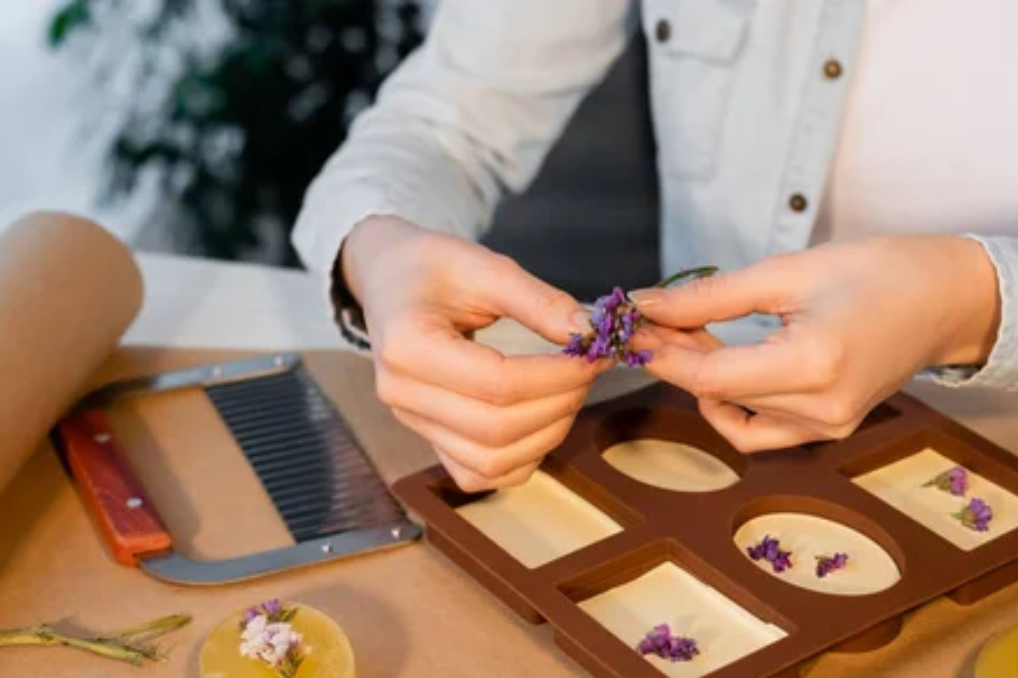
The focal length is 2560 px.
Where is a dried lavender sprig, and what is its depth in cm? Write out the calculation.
Position in the image: (620, 325)
Endpoints: (567, 355), (713, 266)
Size in the image = sqrt((713 - 567)^2 + (355 - 266)^2) = 171 px
Physical size ≈ 6.4 cm
Distance = focal length * physical size / size in the image = 2560 * 6.4 / 171 = 95.8 cm
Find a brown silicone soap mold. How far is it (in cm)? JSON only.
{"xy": [730, 567], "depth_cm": 96.0}
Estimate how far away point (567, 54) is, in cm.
123.8
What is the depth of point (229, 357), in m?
1.158
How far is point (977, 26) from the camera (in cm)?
116.3
